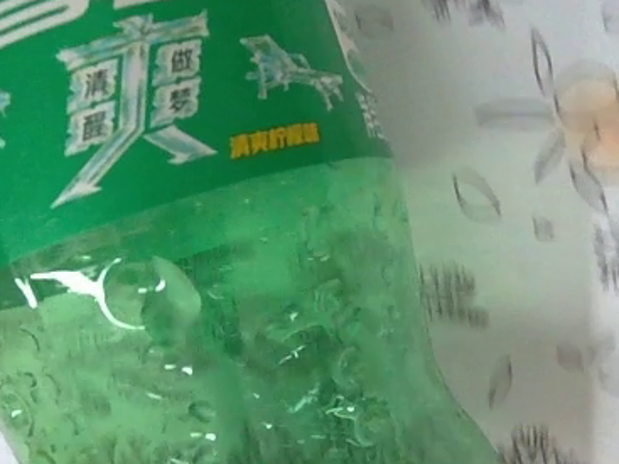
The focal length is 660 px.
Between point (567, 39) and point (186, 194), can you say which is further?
point (567, 39)

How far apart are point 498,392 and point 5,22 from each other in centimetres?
9.1

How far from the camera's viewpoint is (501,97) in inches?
4.36

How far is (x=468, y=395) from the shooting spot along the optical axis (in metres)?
0.112

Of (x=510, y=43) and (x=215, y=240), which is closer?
(x=215, y=240)

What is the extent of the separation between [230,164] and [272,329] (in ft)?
0.054

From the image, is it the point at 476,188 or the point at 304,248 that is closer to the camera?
the point at 304,248

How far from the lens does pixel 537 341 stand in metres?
0.110

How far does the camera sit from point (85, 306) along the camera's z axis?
0.200ft

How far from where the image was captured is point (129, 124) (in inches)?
2.40

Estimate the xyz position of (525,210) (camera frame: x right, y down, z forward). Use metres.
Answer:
(0.035, -0.003, 0.110)

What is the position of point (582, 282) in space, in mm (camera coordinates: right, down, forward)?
(44, 8, 109)

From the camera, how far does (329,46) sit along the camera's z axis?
7.4 cm

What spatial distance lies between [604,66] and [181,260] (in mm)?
80

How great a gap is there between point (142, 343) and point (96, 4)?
0.104 ft

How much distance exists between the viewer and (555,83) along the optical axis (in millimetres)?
109

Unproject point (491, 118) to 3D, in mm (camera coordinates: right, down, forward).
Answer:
(30, -18, 111)

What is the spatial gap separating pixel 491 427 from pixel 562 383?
1.4 cm

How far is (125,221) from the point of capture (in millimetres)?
60

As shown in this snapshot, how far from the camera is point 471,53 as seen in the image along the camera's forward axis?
0.112m

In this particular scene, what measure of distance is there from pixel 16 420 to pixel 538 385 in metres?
0.082
